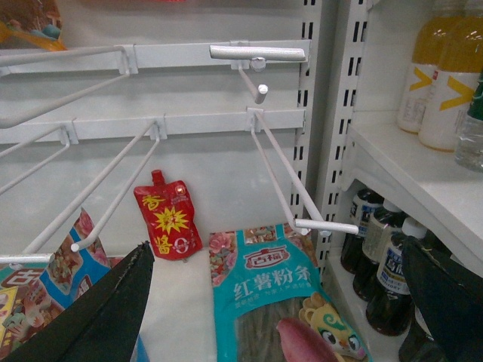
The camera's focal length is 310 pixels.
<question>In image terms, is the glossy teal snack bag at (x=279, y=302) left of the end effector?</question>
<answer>no</answer>
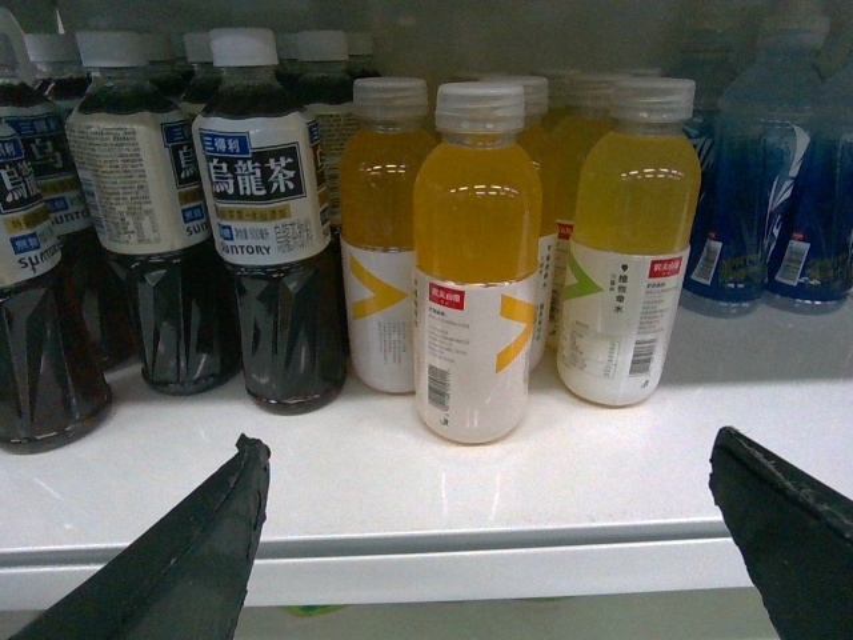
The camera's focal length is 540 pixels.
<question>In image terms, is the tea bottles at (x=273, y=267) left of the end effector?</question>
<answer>yes</answer>
